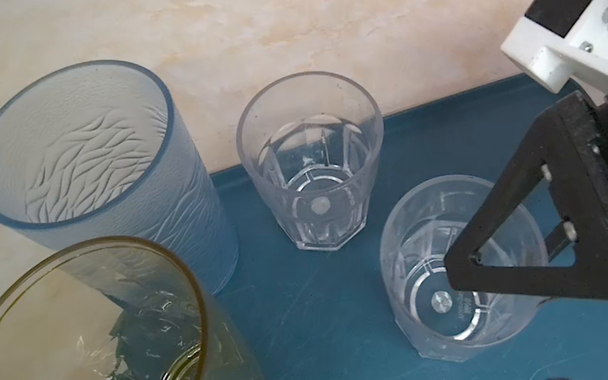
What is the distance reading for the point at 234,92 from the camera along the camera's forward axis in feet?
1.364

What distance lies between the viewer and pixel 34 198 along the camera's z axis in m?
0.259

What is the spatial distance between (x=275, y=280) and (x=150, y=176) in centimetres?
14.2

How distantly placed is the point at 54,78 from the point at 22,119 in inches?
0.88

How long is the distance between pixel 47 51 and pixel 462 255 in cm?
41.1

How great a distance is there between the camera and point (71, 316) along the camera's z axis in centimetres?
22.5

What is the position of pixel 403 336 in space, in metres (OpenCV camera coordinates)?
(0.066, 0.086, 0.305)

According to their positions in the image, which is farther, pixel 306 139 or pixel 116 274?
pixel 306 139

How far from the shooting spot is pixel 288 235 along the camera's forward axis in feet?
1.131

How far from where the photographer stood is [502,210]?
0.585ft

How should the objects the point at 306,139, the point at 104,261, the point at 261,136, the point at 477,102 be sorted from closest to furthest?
the point at 104,261 → the point at 261,136 → the point at 306,139 → the point at 477,102

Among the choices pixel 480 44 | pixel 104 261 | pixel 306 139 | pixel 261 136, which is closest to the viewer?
pixel 104 261

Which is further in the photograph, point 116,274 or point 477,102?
point 477,102

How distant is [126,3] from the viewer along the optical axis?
18.67 inches

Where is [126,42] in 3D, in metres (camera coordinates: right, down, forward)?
(-0.153, -0.126, 0.453)

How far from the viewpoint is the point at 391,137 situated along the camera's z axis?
37.3 cm

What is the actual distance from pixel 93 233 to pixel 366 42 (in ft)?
0.949

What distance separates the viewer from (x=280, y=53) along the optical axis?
1.410 ft

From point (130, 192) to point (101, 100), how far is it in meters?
0.077

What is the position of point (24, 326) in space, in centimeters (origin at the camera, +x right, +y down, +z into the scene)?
(-10.1, 4.6, 20.7)

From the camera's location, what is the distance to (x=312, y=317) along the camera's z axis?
1.045ft

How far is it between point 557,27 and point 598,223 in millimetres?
103

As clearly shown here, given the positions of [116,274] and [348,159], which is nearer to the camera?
[116,274]
